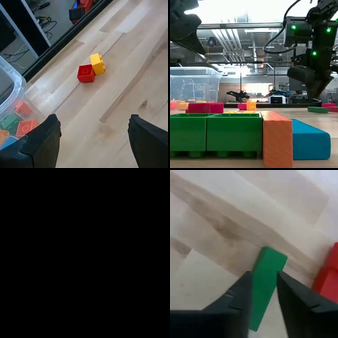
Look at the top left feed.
Operator: Sighting down the gripper, is the small yellow cube at <97, 64> within 0.47 inches of that line?
Robot: No
Operator: How far forward is the small red cube at <86, 72>, measured from the fingertips along where the gripper points (inches)?
Robot: 9.5 inches
Operator: What advance is still needed to bring the fingertips level with the small yellow cube at <97, 64> (inches)?
Robot: 9.4 inches
